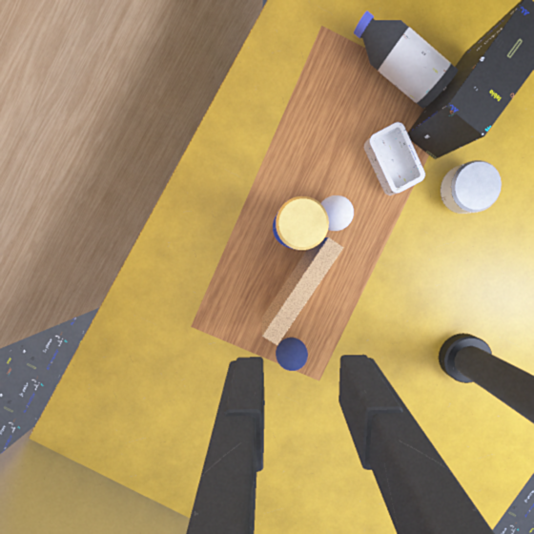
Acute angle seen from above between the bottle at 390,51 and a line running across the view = 37 deg
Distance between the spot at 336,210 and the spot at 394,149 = 16.5 cm
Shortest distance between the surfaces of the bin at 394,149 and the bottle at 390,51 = 4.3 cm
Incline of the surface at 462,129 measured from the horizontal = 90 deg
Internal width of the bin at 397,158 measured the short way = 4.7 cm
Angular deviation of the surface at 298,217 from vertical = 90 deg
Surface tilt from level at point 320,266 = 0 deg
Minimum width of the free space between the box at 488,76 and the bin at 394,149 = 1.1 cm
